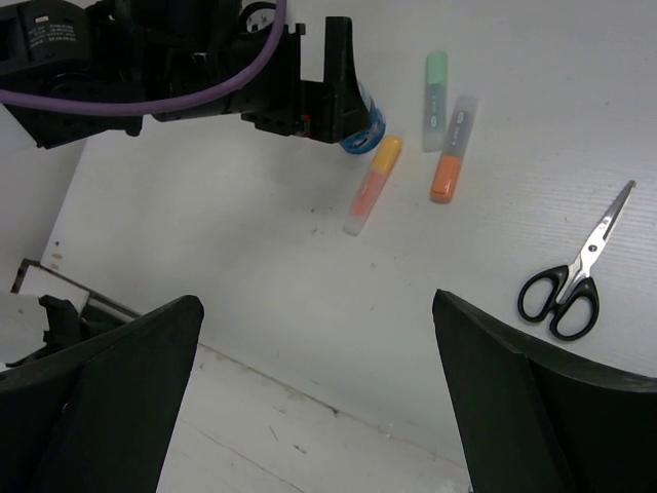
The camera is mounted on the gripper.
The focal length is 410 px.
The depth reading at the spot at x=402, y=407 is 0.406m.
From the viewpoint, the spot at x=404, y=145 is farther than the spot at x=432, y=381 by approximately 0.069m.
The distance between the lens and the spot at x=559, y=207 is 0.384m.
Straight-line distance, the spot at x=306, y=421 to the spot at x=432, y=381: 0.148m.
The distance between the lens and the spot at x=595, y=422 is 0.058m.
